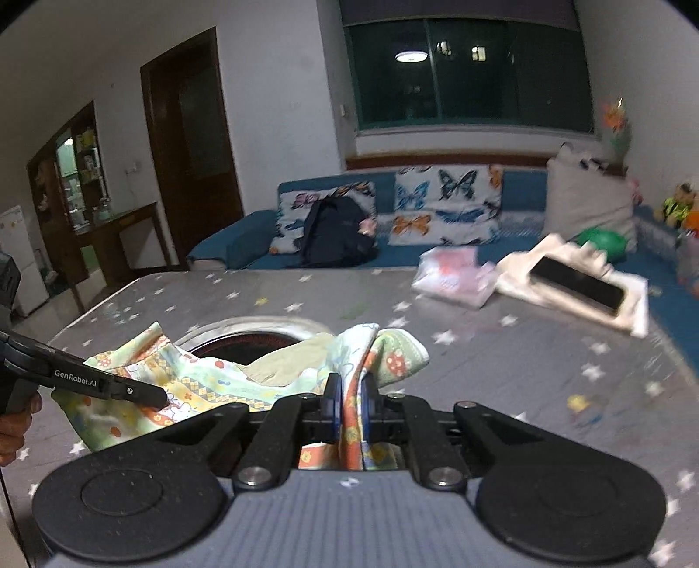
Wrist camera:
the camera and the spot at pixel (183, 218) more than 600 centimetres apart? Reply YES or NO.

NO

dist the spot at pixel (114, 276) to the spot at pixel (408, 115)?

~298 centimetres

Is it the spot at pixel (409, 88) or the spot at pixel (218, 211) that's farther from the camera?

The spot at pixel (218, 211)

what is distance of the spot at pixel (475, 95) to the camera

~206 centimetres

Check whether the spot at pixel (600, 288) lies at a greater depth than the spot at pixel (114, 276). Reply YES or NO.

NO

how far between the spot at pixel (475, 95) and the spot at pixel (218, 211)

~233 centimetres

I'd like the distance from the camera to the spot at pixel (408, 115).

~229 centimetres

